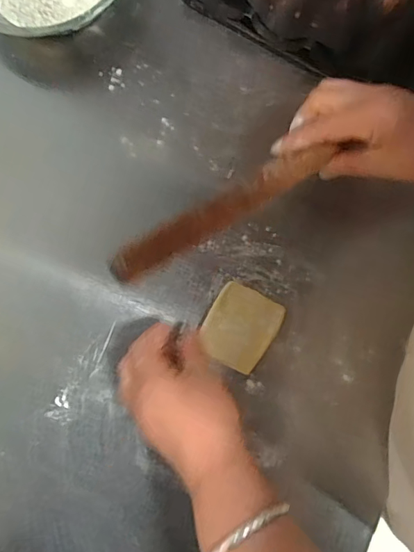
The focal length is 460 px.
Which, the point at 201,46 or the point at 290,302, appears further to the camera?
the point at 201,46

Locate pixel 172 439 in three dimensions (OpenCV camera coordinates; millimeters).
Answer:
(-24, 115, 346)

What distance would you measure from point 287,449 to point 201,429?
136 mm

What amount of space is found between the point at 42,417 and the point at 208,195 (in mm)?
259

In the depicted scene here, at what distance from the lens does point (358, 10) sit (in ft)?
1.487

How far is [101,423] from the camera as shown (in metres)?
0.444

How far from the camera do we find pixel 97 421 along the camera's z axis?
44.4 cm

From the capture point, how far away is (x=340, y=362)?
43.9 centimetres

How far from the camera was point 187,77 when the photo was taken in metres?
0.489

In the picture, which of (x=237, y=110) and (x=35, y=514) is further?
(x=237, y=110)

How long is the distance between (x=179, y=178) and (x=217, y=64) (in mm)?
136

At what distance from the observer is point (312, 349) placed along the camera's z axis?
0.440 metres

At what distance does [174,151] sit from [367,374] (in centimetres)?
28.9

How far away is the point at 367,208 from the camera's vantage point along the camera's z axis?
1.581 ft

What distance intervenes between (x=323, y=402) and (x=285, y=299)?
0.101 metres

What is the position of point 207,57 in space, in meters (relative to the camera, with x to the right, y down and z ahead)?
(0.001, -0.241, 0.491)

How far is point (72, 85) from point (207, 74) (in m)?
0.166

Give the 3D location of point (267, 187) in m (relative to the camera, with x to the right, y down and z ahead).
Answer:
(0.047, -0.069, 0.355)

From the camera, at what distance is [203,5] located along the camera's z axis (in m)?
0.484

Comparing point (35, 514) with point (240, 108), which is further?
point (240, 108)

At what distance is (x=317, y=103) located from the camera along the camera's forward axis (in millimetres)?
350
